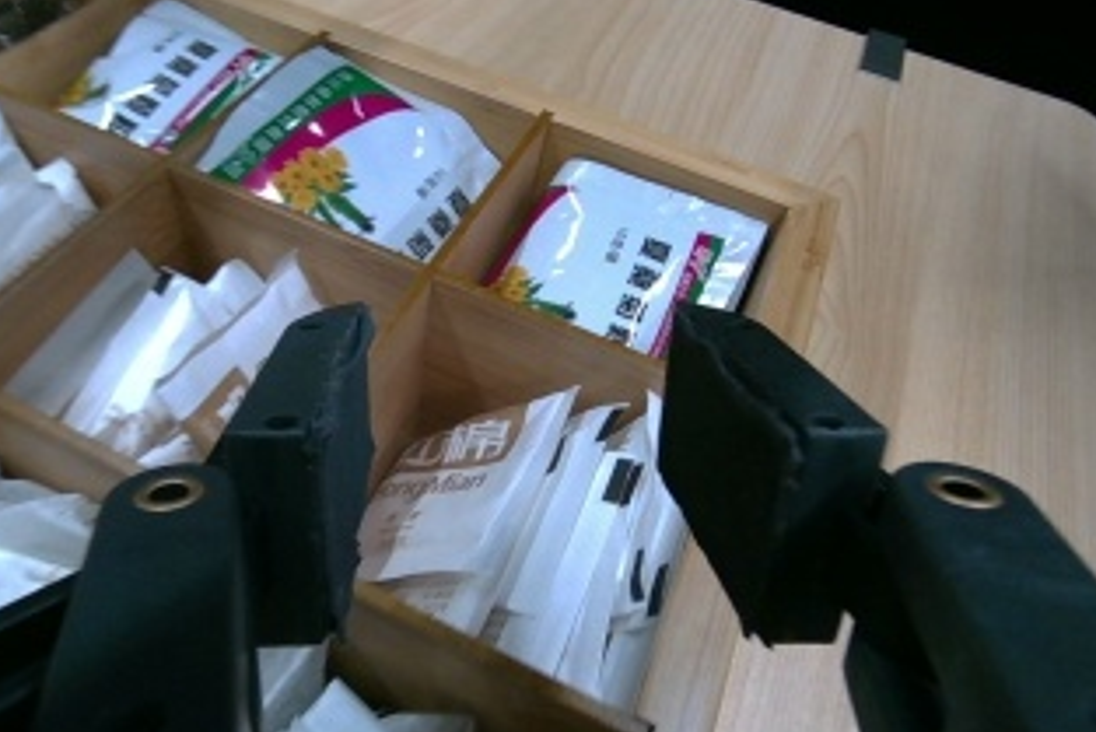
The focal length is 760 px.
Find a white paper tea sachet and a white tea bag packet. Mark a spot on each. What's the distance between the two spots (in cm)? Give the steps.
White paper tea sachet: pixel (628, 246), depth ≈ 19.3 cm
White tea bag packet: pixel (180, 64), depth ≈ 20.8 cm
Offset across the image ≈ 13.1 cm
Depth offset = 20.8 − 19.3 = 1.5 cm
Total distance = √(offset across the image² + depth offset²) = √(13.1² + 1.5²) = 13.2 cm
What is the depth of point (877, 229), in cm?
31.2
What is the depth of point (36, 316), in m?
0.156
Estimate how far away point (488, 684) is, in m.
0.121
